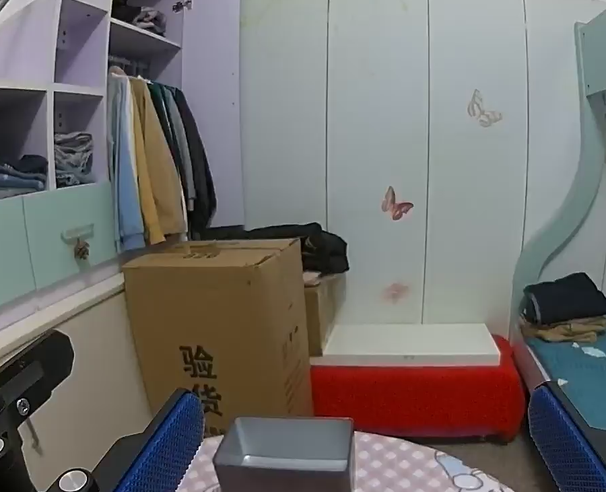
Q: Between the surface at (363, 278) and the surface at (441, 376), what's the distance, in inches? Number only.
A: 21.2
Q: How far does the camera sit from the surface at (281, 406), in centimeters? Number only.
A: 108.3
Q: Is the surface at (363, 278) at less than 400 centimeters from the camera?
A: Yes
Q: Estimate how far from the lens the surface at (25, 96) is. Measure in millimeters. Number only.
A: 902
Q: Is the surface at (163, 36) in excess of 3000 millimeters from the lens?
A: No
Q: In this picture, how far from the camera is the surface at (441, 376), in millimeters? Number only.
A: 1320
